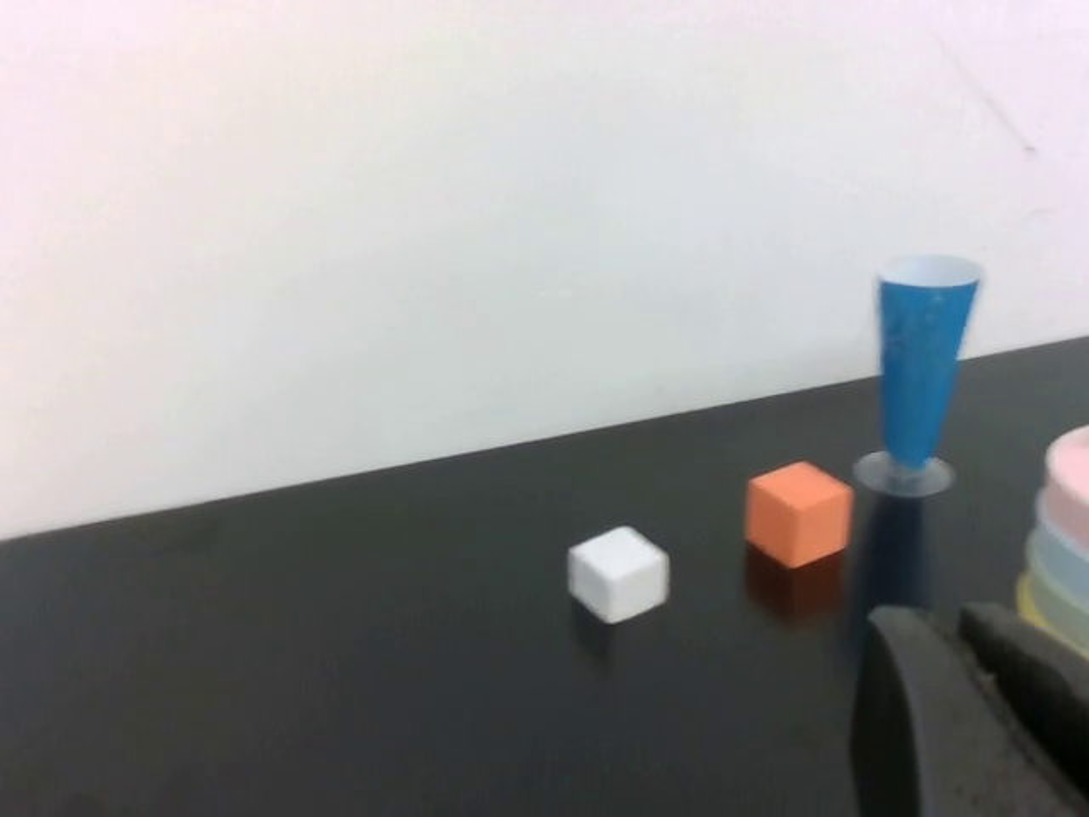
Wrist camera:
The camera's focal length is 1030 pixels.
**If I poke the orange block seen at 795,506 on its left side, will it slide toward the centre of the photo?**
no

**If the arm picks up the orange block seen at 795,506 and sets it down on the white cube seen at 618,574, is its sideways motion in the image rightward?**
no

